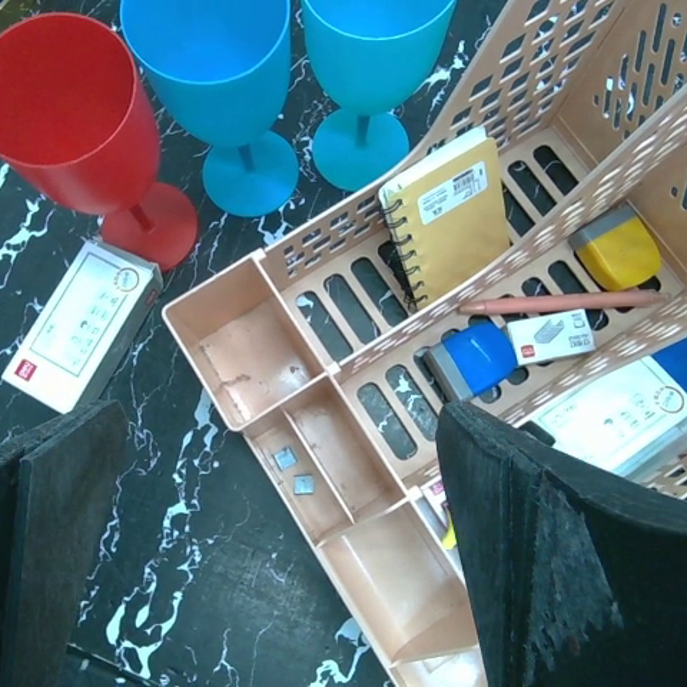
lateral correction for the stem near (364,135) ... Right
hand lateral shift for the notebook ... 97 mm to the right
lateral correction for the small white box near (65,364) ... Left
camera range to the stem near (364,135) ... 413 mm
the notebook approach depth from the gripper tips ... 208 mm
